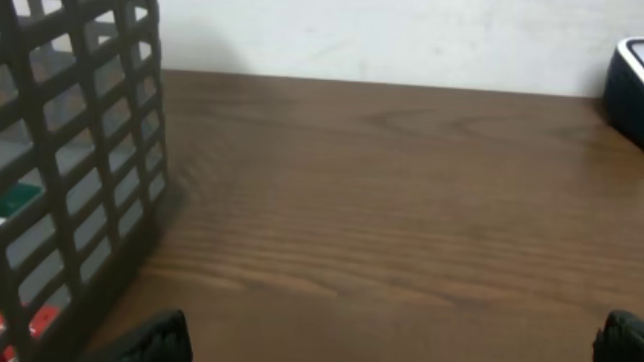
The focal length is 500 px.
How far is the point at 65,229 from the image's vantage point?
0.27 meters

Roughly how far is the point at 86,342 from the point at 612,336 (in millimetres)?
294

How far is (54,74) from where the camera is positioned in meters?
0.24

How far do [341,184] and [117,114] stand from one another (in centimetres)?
18.2

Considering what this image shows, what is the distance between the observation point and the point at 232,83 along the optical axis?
0.61 meters

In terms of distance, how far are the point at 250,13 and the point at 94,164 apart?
36.2 centimetres

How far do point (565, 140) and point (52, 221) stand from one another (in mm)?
443

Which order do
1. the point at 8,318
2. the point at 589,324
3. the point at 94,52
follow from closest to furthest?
the point at 8,318 < the point at 94,52 < the point at 589,324

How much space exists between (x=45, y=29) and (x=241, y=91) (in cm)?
36.9

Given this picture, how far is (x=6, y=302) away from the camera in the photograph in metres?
0.24

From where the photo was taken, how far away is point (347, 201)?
409 mm

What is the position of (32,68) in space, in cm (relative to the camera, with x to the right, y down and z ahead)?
(-12.1, -4.8, 22.5)

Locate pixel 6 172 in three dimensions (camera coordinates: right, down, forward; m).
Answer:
(-0.127, -0.004, 0.221)

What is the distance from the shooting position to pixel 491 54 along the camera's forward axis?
1.854 ft

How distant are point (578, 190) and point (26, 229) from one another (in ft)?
1.29

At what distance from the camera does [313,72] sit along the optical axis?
24.37 inches

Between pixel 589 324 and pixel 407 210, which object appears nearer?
pixel 589 324

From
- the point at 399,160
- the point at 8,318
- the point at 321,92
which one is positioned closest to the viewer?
the point at 8,318

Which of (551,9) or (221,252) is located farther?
(551,9)

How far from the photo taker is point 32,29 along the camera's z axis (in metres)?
0.22

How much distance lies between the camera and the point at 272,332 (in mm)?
304

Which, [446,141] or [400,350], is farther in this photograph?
[446,141]

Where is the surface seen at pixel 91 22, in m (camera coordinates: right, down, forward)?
(-0.116, -0.081, 0.268)
